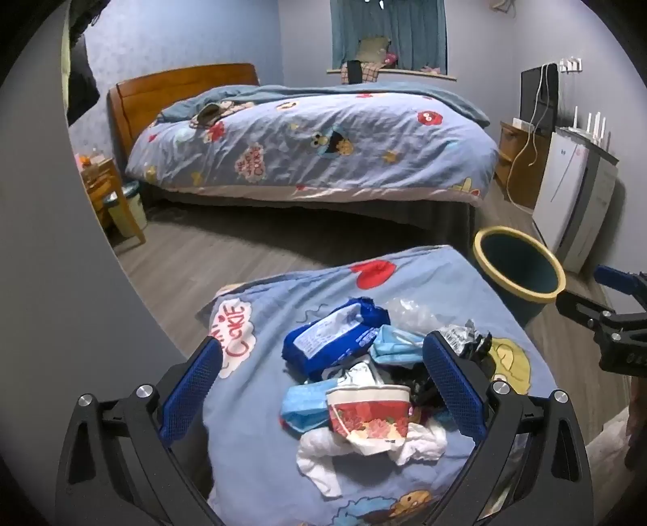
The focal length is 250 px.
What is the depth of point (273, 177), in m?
0.852
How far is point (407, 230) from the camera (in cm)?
100.3
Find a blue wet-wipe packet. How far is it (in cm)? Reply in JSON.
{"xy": [318, 346], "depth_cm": 29.3}
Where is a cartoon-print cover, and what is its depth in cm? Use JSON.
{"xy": [383, 141], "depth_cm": 64.8}
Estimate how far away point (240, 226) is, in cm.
110.9
